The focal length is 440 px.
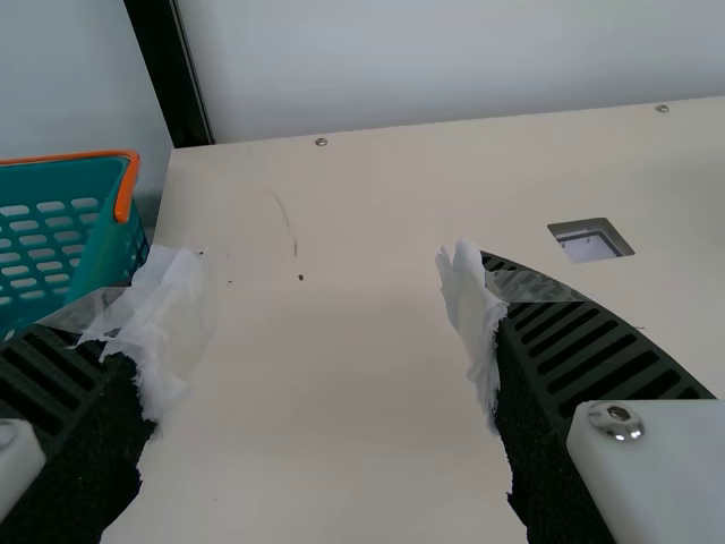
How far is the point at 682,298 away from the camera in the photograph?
1.189 feet

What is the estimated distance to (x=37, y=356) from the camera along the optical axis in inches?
3.37

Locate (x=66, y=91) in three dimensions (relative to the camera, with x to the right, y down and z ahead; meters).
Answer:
(-0.323, -0.189, 0.476)

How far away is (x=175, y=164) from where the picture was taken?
1.547 feet

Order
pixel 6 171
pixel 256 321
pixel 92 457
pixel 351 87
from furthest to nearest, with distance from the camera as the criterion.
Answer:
1. pixel 351 87
2. pixel 6 171
3. pixel 256 321
4. pixel 92 457

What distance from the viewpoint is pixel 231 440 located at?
28.3 cm

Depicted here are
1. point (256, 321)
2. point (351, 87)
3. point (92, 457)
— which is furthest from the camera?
point (351, 87)

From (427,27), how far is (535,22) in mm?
127

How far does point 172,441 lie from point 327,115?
40.1 centimetres

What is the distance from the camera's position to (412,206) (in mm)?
430

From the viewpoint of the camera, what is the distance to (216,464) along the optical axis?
27.3 cm

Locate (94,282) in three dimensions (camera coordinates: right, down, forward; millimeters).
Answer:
(-177, 12, 290)

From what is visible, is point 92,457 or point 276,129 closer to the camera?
point 92,457

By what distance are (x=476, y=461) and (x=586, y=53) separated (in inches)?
19.93

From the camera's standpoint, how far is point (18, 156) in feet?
1.707

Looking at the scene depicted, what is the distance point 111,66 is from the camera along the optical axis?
465 mm

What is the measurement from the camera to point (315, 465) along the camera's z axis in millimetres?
274

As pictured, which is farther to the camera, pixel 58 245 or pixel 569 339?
pixel 58 245

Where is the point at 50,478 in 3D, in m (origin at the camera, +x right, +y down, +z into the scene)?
(-0.050, 0.034, 0.070)

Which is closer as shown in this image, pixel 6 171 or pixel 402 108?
pixel 6 171

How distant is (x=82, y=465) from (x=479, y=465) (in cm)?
24.9

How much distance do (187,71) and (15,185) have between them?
198mm

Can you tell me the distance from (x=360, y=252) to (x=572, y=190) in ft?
0.767
